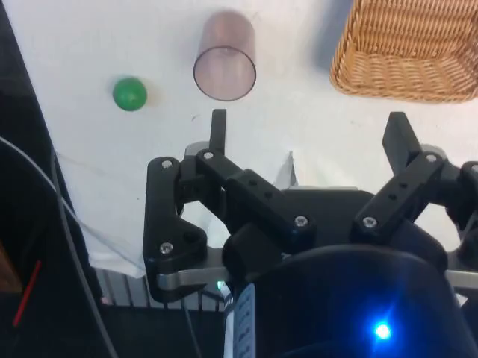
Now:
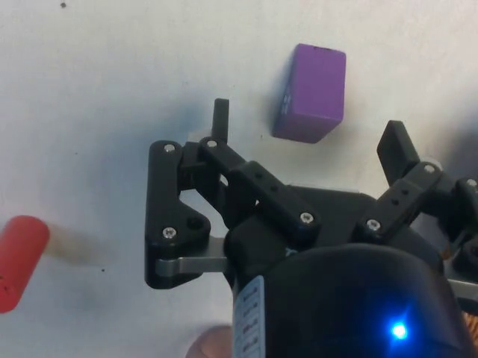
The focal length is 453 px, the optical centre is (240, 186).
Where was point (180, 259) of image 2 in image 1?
moved
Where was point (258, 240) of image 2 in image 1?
moved
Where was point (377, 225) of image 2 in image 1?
moved
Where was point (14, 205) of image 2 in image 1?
out of view
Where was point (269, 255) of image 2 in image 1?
moved
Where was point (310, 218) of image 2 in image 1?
moved
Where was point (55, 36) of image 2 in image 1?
out of view
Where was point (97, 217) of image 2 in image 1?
out of view
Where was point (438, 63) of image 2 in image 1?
out of view
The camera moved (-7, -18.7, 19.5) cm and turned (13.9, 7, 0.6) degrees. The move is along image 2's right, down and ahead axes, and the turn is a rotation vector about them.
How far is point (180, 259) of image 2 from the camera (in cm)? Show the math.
Match in image 1: it moved, so can't triangulate
Estimated depth ≈ 14.3 cm
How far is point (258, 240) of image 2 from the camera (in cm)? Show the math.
Match in image 1: it moved, so can't triangulate
Estimated depth ≈ 13.8 cm
